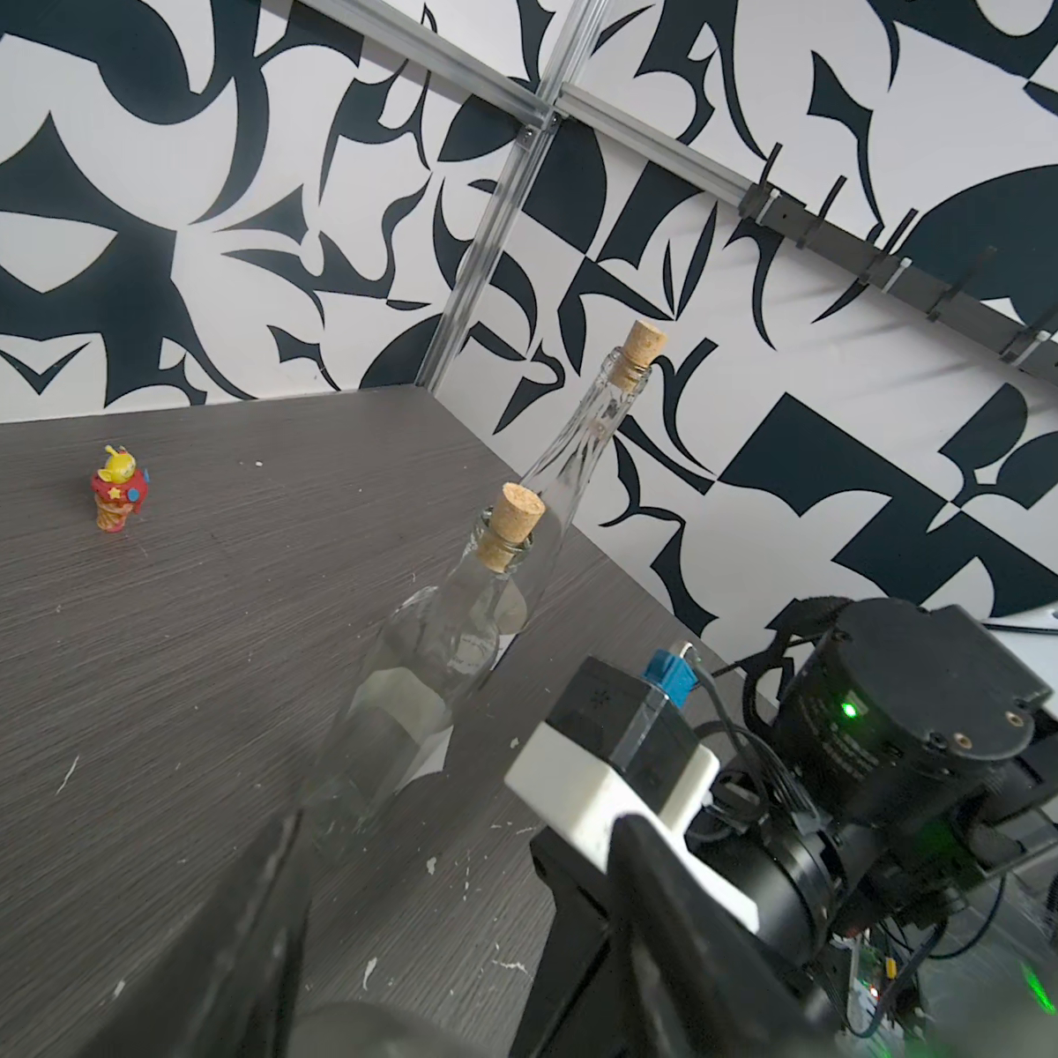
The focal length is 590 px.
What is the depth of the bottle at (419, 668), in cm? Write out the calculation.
True size ≈ 5.7 cm
Edges: (374, 639), (465, 697)
Size in the image = √((465 − 374)² + (697 − 639)²) = 108 px
Distance from the camera = focal length × true size ÷ size in the image = 590 × 5.7 ÷ 108 = 31.1 cm
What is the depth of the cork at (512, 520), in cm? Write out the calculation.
True size ≈ 3.9 cm
Edges: (488, 567), (528, 490)
Size in the image = √((528 − 488)² + (567 − 490)²) = 87 px
Distance from the camera = focal length × true size ÷ size in the image = 590 × 3.9 ÷ 87 = 26.4 cm
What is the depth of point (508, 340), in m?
0.96
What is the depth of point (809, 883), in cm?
21.0
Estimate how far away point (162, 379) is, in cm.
66.7
